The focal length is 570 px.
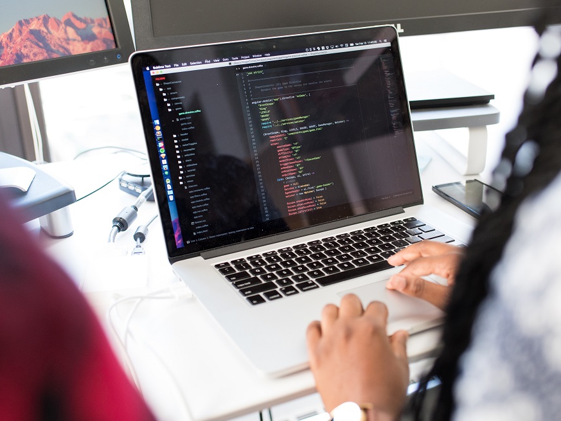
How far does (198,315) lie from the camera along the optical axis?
2.35ft

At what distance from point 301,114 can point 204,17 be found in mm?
250

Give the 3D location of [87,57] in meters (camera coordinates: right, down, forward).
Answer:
(-0.29, -0.23, 0.86)

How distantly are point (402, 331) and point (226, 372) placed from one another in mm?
201

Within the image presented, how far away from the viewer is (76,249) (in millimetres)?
899

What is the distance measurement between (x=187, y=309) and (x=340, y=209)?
0.30m

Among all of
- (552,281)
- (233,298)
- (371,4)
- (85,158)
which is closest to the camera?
(552,281)

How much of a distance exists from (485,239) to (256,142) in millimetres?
641

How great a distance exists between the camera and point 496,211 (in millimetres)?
244

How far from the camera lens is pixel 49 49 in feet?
2.72

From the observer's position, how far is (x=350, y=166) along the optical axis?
2.98 ft

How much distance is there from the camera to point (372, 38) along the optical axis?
0.93m

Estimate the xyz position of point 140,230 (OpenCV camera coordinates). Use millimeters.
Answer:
(-228, 32, 923)

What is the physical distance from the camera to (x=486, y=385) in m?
0.25

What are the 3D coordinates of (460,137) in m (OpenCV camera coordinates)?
(0.40, -0.16, 1.25)

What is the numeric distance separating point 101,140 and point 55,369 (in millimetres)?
1348

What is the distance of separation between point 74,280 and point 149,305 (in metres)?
0.49

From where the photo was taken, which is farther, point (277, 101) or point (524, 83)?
point (277, 101)

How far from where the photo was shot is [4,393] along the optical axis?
227 mm

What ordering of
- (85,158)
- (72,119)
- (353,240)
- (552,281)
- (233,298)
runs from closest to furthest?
(552,281) < (233,298) < (353,240) < (85,158) < (72,119)

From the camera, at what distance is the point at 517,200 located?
0.78 ft

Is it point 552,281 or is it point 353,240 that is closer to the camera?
point 552,281

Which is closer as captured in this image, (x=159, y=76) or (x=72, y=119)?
(x=159, y=76)
